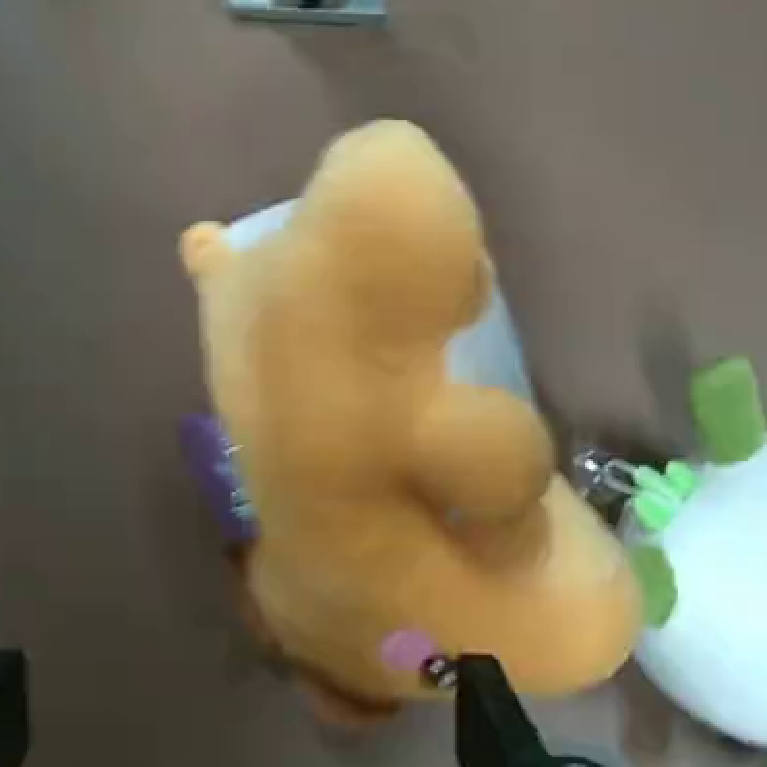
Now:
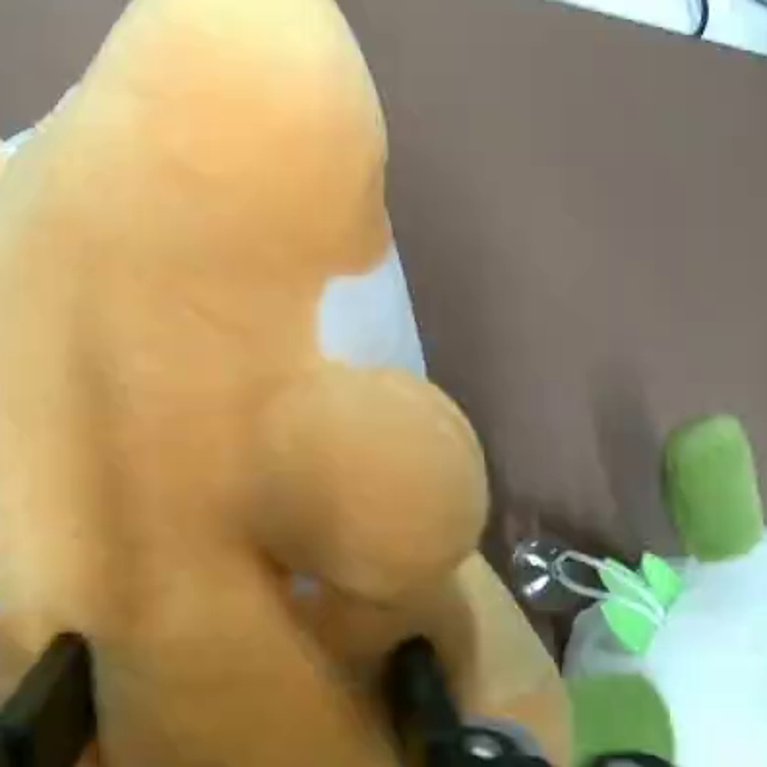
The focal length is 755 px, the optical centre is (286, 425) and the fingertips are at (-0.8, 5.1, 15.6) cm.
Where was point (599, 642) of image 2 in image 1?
[636, 524]
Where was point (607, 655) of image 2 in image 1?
[640, 533]
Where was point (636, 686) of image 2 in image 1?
[654, 553]
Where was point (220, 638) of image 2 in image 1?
[398, 548]
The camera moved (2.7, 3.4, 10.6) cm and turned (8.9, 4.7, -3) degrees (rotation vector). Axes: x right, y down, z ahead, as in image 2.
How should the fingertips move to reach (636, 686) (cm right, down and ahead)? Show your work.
Match in image 1: (654, 553)
Lens distortion: small
Corrected for the turn = (654, 553) rotated by (-8.9, -4.7, 3) degrees = (583, 689)
Parallax in x = 583 - 636 = -53 px
Pixels from centre = 583 - 286 = 297 px
Depth = (focal length * move right - pixels from centre * move ahead) / parallax = (755 * 2.7 - 297 * 10.6) / (-53) = (2038.5 - 3148.2) / (-53) = -1109.7 / (-53) = 20.9 cm
Right of the camera = (x - centre x) * depth / focal length = (636 - 286) * 20.9 / 755 = 9.7 cm
Down from the camera = (y - centre y) * depth / focal length = (686 - 425) * 20.9 / 755 = 7.2 cm
Offset = (right, down, depth) - fingertips = (9.7, 7.2, 20.9) - (-0.8, 5.1, 15.6) = (10.5, 2.1, 5.3) cm
Between the fingers? no
